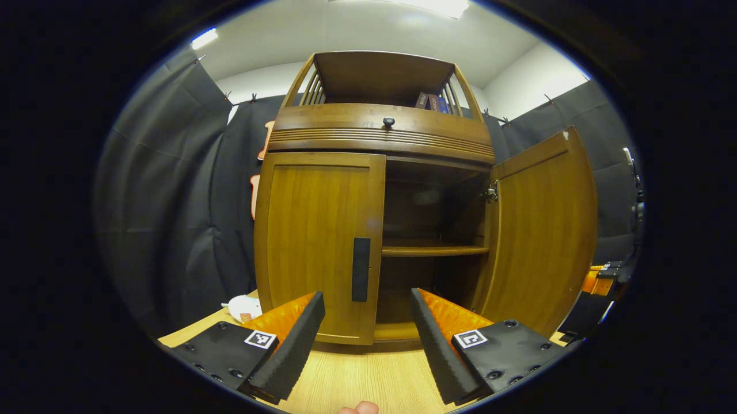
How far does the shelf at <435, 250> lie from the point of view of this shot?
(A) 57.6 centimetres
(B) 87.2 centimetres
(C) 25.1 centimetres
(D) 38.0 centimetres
(D)
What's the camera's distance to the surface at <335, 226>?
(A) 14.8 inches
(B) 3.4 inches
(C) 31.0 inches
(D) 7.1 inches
(A)
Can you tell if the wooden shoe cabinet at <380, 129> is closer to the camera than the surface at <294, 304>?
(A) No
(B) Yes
(A)
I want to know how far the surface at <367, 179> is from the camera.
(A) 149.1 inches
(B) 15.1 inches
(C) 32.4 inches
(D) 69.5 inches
(B)
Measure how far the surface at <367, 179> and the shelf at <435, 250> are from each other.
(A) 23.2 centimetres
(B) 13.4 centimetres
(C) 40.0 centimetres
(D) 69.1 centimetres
(A)
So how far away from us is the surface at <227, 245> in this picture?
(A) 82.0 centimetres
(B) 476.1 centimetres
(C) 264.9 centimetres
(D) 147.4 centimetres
(A)
